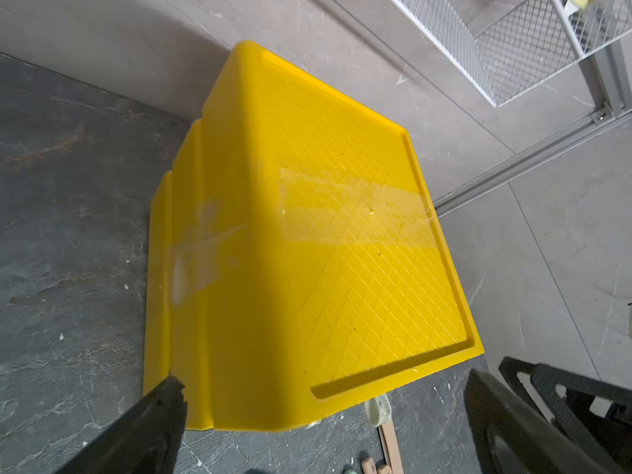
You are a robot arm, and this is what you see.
closest to cam between the surface at [245, 56] and the surface at [103, 130]?
surface at [245, 56]

distance from camera to the yellow case @ [317, 246] (mm)? Number only.
161

How far is the surface at [503, 204] away from the yellow case @ [317, 246] (mm)? Number only.
730

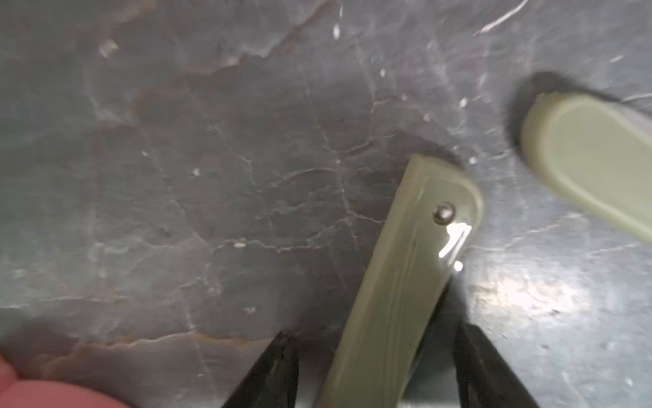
distance from camera to the olive green fruit knife @ [417, 265] (mm)? Number only.
84

How far is the olive green fruit knife @ [417, 265] away from the surface at [260, 94] (mm)? Number only.
58

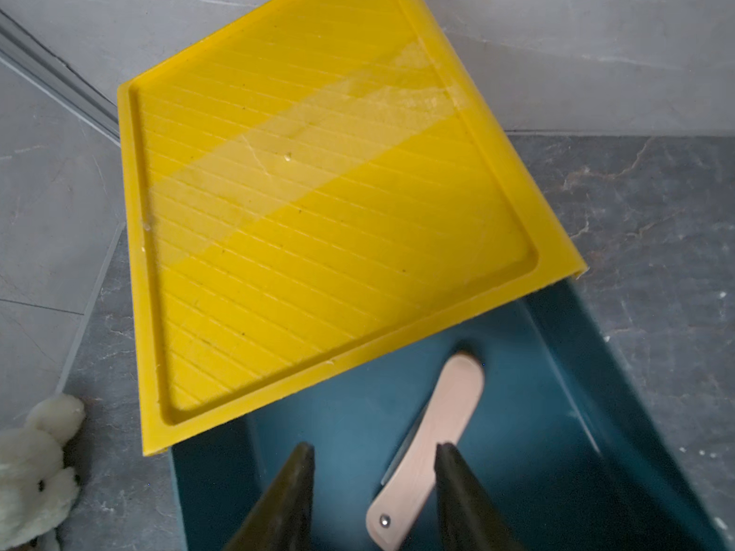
distance from camera to the open drawer @ [555, 384] (mm)? Number only.
159

How far is the surface at [499, 294] away from the open drawer @ [555, 384] (mm)? Number only.
82

